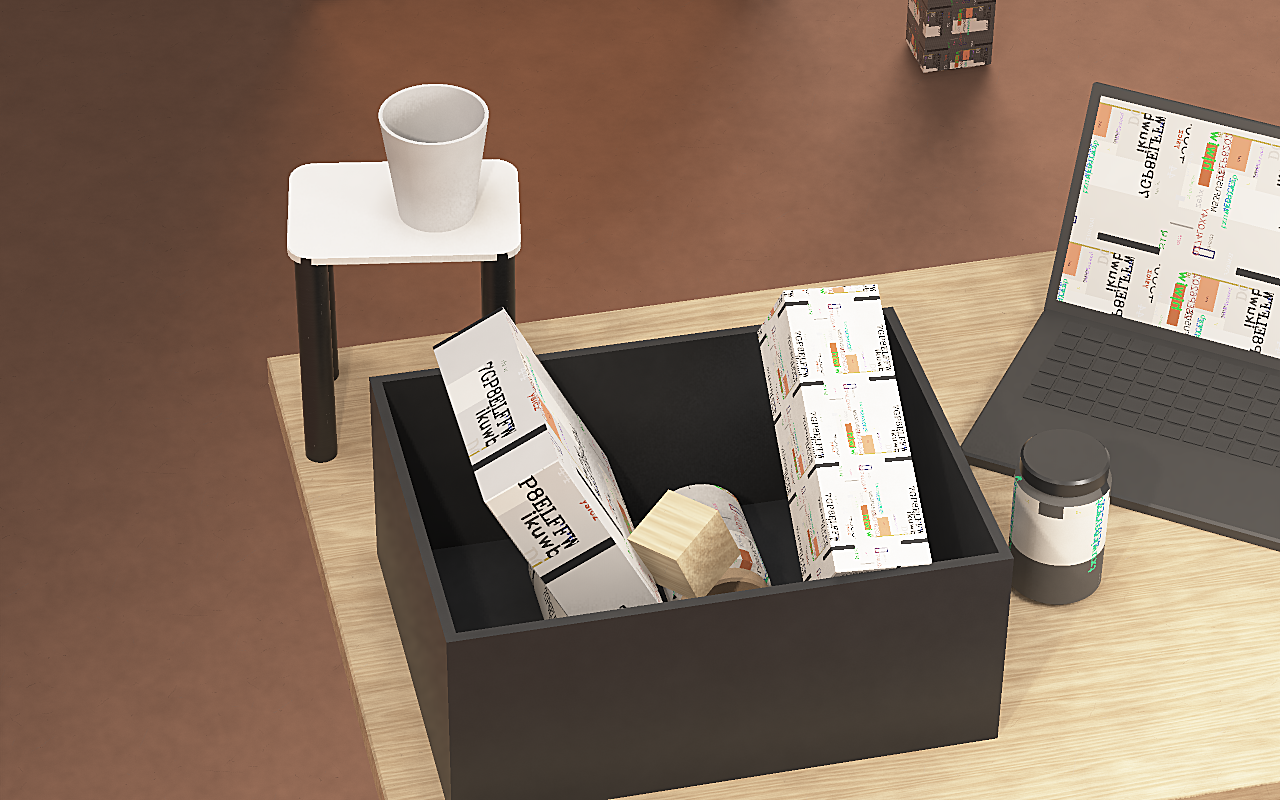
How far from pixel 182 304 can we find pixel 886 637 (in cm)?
217.1

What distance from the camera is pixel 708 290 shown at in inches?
184.96

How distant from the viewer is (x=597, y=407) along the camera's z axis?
283.8 centimetres

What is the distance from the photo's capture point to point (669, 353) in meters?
2.82

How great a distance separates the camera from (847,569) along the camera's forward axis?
260.4 cm

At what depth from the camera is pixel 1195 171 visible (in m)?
3.05

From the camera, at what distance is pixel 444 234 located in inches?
113.20

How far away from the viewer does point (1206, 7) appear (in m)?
5.23

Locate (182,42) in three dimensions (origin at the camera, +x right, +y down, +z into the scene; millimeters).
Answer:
(-620, -484, 5135)

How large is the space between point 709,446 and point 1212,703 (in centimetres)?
42.8

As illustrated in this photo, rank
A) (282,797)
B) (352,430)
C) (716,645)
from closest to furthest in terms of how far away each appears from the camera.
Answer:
(716,645)
(352,430)
(282,797)

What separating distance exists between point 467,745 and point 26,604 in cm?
170.4

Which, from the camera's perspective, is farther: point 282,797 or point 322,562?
point 282,797

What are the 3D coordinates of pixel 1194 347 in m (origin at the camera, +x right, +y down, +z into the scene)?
(0.451, -0.043, 3.080)

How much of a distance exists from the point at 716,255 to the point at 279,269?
547 millimetres

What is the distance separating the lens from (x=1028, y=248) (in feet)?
15.66

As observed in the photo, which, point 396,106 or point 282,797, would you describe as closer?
point 396,106

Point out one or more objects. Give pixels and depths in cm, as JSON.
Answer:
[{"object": "cube", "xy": [684, 545], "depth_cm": 265.5}, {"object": "box", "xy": [841, 433], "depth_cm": 264.1}]
